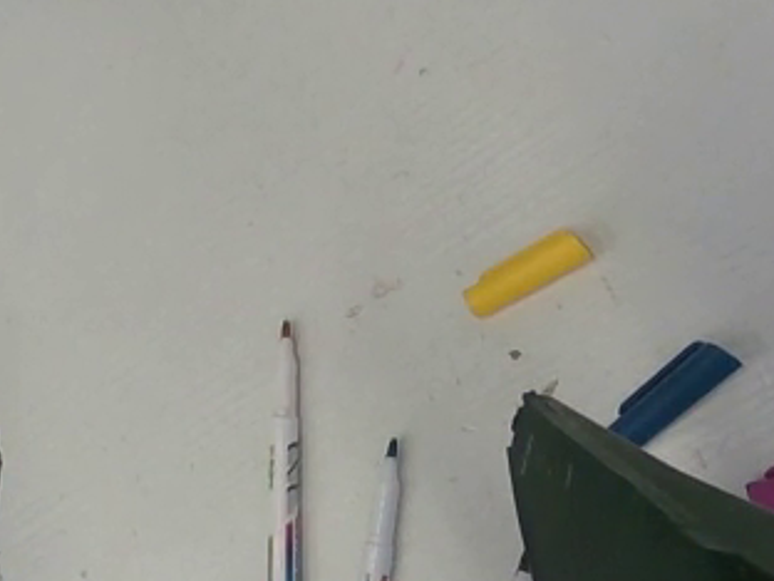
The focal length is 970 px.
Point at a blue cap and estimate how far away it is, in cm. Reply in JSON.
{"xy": [703, 363], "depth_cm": 28.3}
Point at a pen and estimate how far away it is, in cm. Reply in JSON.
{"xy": [286, 420], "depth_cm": 34.8}
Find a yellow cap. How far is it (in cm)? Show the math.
Pixel: (561, 252)
Edges: (470, 304), (580, 241)
Span in the image = √((580 − 470)² + (304 − 241)²) = 127 px
Actual span ≈ 4.0 cm
Distance = focal length × actual span ÷ span in the image = 970 × 4.0 ÷ 127 = 30.6 cm
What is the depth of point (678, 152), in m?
0.306
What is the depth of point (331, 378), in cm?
34.9
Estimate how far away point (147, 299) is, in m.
0.394
